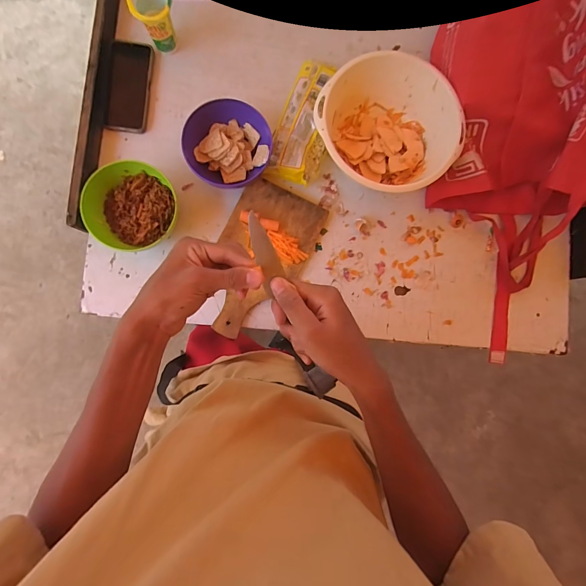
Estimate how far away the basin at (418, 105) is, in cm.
60.9
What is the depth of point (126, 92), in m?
0.611
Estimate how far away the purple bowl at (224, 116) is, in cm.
59.5
